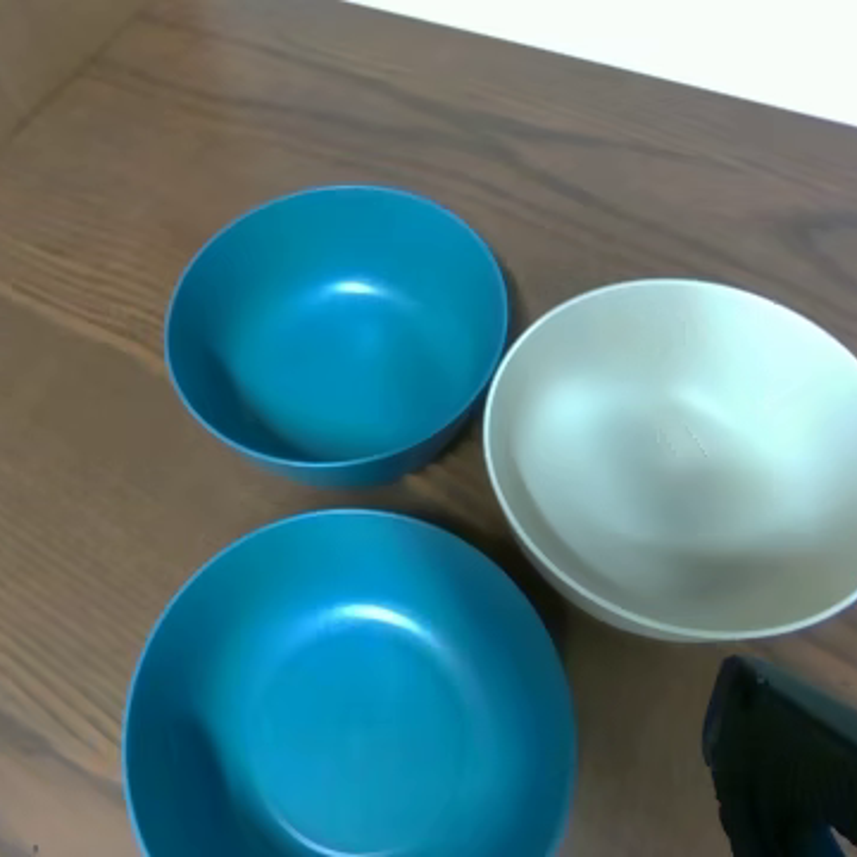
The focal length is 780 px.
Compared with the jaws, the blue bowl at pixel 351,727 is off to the right.
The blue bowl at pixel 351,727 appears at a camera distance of 34.2 centimetres.
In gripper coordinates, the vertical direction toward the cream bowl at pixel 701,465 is down.
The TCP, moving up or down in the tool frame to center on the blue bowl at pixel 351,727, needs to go 19.6 centimetres down.
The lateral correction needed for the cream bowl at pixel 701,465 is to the right.
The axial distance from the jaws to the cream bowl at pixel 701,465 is 26.5 centimetres.
